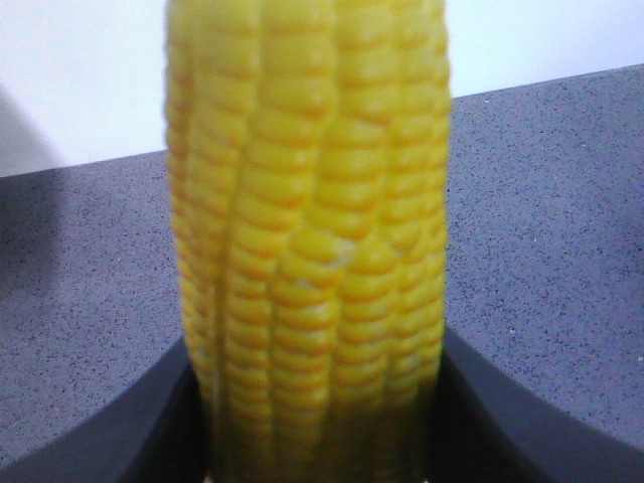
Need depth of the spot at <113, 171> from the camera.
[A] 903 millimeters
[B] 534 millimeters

[B] 534 millimeters

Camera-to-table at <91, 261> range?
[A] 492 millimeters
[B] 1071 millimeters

[A] 492 millimeters

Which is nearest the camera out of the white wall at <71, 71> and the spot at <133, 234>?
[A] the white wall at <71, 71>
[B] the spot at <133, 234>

[A] the white wall at <71, 71>

